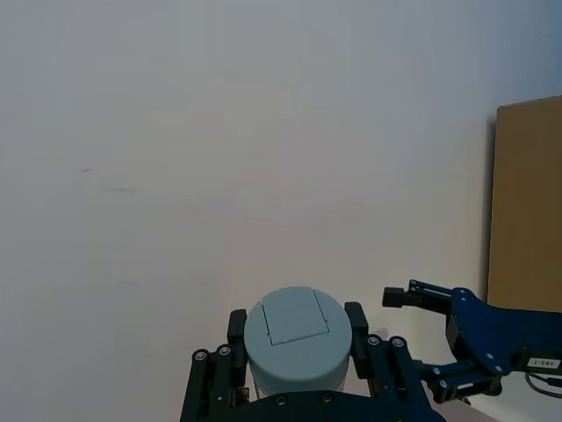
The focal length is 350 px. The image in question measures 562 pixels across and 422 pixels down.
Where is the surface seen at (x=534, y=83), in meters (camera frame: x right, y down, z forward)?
(0.714, -0.346, 0.973)

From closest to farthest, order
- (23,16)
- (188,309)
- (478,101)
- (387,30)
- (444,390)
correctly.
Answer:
(444,390) < (23,16) < (188,309) < (387,30) < (478,101)

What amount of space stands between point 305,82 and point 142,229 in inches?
12.58

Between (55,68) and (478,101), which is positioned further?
(478,101)

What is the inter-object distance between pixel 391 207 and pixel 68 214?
52.7 centimetres

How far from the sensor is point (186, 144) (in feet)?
1.43

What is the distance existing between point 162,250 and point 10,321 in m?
0.16

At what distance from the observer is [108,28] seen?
1.242 ft

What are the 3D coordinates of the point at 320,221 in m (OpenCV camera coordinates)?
(0.063, 0.025, 0.568)

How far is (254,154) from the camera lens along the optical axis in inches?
19.34

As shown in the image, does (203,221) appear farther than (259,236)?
No

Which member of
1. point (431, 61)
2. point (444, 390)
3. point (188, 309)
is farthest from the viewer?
point (431, 61)

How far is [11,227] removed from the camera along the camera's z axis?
34.2 cm

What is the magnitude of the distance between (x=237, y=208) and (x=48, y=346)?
26.4cm

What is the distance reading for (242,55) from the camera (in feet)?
1.54

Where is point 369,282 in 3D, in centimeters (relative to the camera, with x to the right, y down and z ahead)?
(16.2, 14.3, 64.6)

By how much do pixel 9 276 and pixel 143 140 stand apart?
0.640ft

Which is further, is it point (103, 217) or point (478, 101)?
point (478, 101)

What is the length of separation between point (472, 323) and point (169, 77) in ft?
1.34

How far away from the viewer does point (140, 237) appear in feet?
1.35

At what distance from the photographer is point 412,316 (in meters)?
0.64

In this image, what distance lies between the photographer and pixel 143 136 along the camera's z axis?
1.335ft

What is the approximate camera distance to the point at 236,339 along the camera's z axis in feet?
0.57
